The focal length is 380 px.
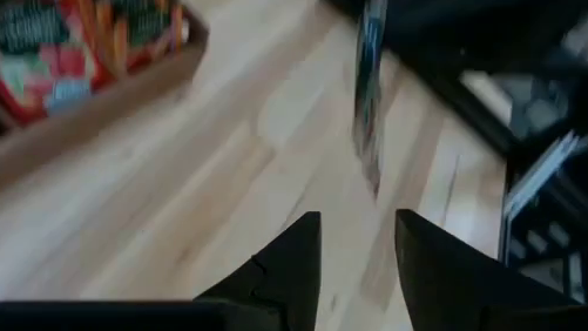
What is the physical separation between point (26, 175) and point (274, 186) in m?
0.188

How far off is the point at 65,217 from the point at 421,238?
262mm

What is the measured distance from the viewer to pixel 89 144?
29.9cm

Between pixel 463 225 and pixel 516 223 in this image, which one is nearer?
pixel 463 225

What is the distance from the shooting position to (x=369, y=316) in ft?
1.157

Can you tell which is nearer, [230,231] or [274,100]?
[230,231]

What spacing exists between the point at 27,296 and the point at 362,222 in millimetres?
281

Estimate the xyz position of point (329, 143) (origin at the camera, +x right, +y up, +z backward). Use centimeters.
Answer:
(4.0, 2.4, -42.8)

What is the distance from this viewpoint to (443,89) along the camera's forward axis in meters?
0.590

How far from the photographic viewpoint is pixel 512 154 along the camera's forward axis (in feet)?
1.992

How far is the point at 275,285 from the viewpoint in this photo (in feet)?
0.213

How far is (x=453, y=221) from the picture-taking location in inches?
18.89

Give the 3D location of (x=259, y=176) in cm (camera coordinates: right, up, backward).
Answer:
(-3.1, -1.0, -36.3)

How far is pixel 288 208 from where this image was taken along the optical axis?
362mm

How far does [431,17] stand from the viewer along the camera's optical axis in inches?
5.39

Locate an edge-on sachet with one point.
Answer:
(367, 88)

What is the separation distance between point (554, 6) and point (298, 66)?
13.69 inches
